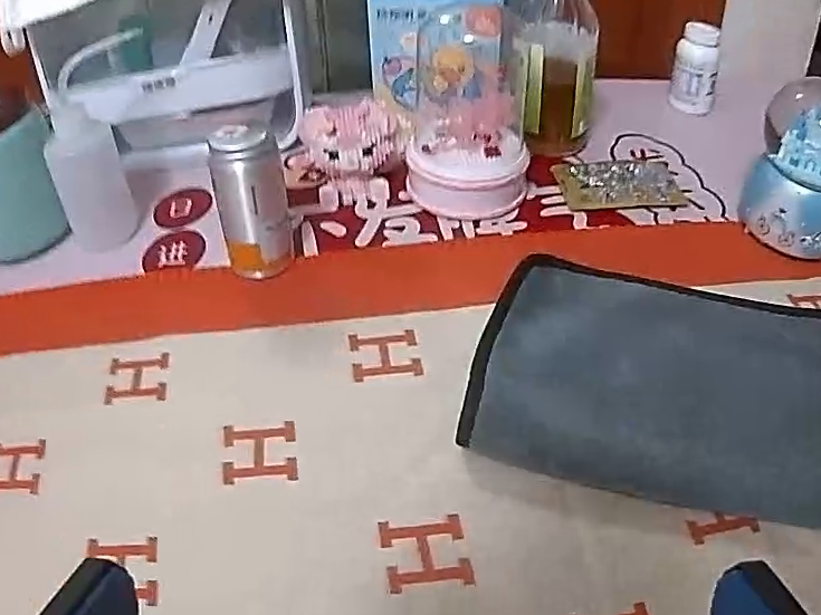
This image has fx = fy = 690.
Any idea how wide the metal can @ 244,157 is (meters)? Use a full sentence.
In reality, the metal can @ 244,157 is 0.051 m wide.
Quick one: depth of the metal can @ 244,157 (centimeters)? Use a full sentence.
Seen from the camera, the metal can @ 244,157 lies at a depth of 45.4 cm.
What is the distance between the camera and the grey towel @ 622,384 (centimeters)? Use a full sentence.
The estimated depth of the grey towel @ 622,384 from the camera is 42.8 cm.
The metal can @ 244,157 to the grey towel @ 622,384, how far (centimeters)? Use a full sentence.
The estimated distance from the grey towel @ 622,384 to the metal can @ 244,157 is 29.8 cm.
